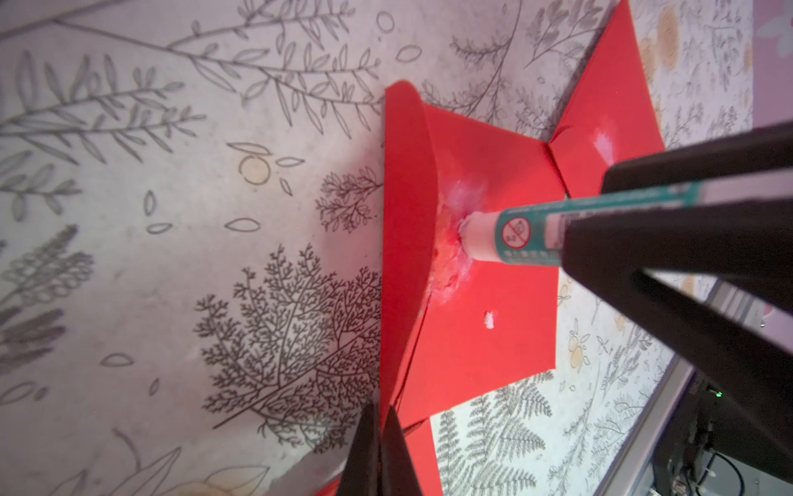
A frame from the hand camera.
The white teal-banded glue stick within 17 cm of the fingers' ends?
yes
